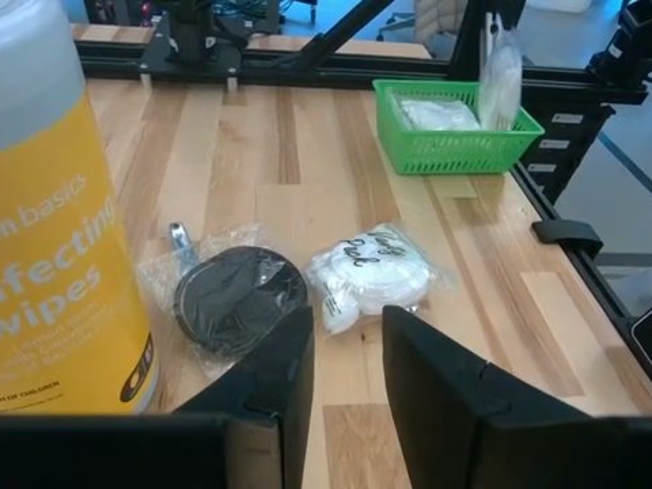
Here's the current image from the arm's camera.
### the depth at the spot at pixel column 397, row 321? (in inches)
3.8

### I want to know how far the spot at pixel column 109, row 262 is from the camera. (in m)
0.177

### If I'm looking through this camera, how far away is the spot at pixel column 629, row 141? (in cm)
239.0

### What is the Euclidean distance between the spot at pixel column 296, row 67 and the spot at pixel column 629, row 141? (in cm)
248.4

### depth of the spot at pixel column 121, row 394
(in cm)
22.0

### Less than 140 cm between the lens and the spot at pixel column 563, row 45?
No

